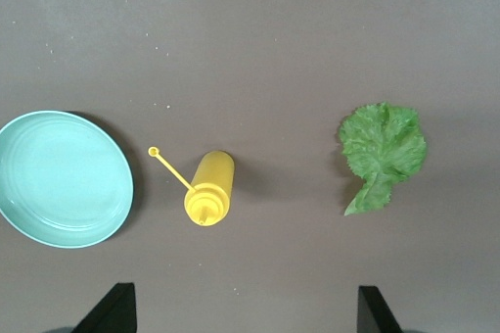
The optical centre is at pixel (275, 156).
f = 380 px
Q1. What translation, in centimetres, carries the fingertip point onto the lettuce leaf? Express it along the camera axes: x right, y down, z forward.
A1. (15.8, -6.3, 35.3)

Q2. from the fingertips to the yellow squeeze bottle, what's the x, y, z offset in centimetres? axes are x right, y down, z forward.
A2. (-5.7, -2.5, 23.0)

